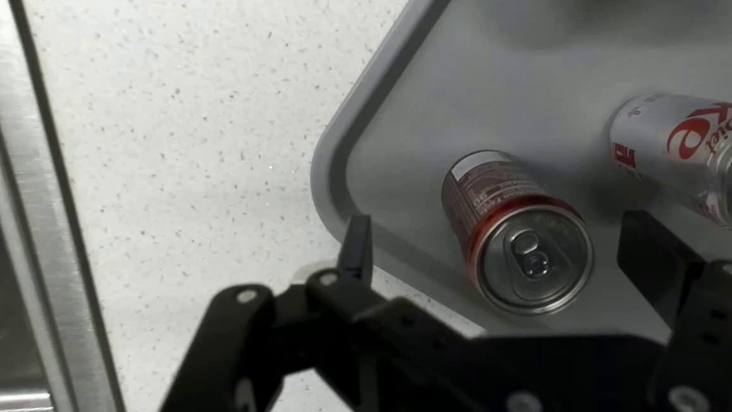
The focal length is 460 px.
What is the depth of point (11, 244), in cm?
28.8
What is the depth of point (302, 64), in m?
0.276
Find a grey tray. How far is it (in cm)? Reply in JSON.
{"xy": [529, 39], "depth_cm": 28.0}
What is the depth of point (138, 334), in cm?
31.9
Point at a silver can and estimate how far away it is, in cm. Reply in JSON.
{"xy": [718, 150], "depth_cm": 20.9}
